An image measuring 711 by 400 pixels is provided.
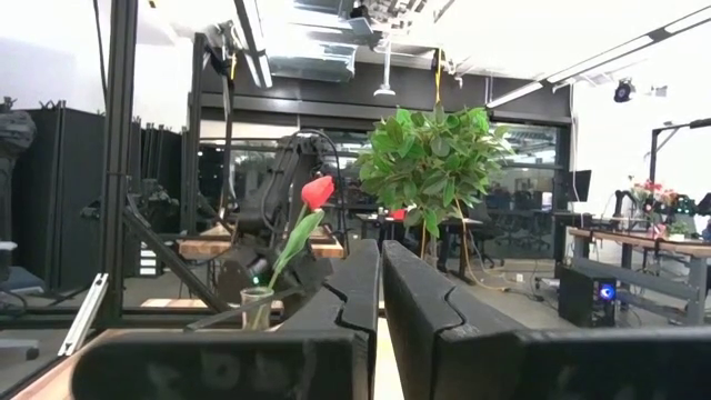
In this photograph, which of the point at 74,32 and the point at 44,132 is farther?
the point at 74,32

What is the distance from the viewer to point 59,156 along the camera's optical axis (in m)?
3.100

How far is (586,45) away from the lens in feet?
13.582

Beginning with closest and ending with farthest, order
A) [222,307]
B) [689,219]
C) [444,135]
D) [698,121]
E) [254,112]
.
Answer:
[444,135]
[222,307]
[689,219]
[698,121]
[254,112]

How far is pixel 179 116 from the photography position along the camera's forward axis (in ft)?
12.769

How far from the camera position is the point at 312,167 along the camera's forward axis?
30.05 inches

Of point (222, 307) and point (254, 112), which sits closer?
point (222, 307)

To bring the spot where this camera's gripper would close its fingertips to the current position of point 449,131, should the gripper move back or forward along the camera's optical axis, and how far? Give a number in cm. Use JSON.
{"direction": "forward", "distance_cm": 40.3}

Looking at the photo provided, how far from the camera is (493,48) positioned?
4.452 metres

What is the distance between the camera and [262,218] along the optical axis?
23.30 inches

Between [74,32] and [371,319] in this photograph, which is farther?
[74,32]

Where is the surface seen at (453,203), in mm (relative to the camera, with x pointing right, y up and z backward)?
(150, -11, -541)

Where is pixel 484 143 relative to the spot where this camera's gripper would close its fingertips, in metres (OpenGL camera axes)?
(0.181, 0.095, -0.418)

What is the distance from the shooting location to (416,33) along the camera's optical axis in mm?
4207

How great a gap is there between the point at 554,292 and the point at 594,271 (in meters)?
0.693

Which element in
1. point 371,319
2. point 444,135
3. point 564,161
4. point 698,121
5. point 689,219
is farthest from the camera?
point 564,161

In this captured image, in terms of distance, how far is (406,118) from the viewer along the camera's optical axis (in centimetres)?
51.6

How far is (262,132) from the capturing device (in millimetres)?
4655

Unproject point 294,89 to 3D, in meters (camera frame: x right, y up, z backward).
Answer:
(-0.752, 1.378, -4.662)

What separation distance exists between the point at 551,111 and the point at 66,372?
598.5 cm

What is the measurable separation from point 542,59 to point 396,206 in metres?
5.009

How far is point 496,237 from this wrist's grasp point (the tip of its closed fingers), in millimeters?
5483

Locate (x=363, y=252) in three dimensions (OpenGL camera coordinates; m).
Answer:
(0.003, -0.015, -0.095)

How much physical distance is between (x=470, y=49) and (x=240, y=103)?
2.966m

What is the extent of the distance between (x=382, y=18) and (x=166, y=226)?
2.797 metres

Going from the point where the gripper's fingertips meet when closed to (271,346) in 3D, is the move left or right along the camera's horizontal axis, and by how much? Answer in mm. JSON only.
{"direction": "left", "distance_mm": 18}

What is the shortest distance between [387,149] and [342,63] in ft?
12.567
